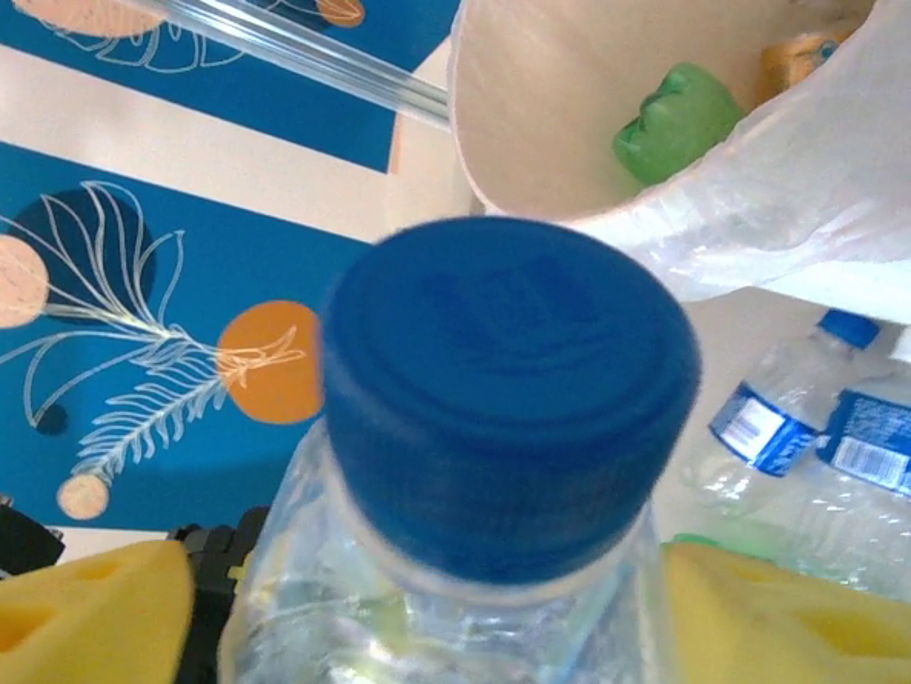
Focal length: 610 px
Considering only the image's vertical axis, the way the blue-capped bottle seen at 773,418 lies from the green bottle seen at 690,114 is down.
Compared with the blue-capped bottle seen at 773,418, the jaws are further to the left in the image.
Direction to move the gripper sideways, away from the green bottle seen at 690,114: left.
